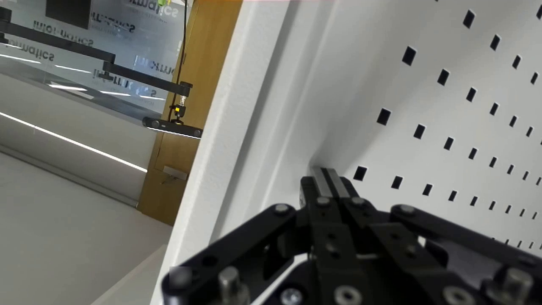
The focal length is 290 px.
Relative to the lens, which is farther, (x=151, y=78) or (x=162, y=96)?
(x=162, y=96)

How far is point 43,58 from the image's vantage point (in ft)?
11.355

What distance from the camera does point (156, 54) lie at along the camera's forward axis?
327.3 centimetres

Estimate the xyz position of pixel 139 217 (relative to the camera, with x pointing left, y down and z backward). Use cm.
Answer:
(134.2, 69.4, -305.3)

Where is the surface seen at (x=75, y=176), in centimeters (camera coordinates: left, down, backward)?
(220.9, 28.6, -335.5)

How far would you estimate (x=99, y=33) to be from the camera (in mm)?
3299

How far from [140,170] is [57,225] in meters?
0.961

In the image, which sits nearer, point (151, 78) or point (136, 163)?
point (151, 78)

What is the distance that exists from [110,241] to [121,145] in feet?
3.861

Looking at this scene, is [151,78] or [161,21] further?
[161,21]

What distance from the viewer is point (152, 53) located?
10.759 feet

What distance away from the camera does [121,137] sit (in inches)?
128.70

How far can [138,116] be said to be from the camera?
3.339 meters

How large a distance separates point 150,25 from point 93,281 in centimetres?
261.3

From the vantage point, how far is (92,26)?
3.294 metres

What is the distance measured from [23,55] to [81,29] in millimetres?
843

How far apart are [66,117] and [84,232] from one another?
155.5 centimetres

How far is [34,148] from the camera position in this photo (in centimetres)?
340.4

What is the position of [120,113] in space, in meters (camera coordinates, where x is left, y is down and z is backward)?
(1.647, -0.439, -3.278)

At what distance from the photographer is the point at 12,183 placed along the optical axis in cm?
277.9

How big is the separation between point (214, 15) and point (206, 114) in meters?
0.955
